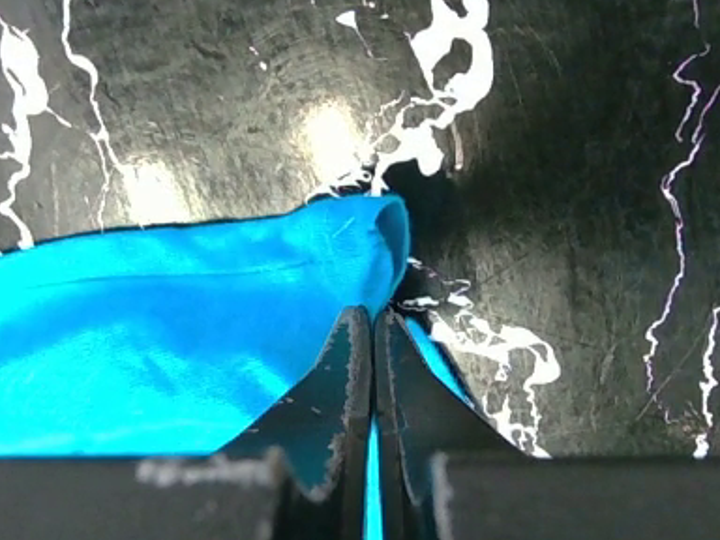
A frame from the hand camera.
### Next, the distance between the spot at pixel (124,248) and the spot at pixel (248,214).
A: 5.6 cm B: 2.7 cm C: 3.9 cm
C

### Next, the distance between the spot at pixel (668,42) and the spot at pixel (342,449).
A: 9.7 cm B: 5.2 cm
A

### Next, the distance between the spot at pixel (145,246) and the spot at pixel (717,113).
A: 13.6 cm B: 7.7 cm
A

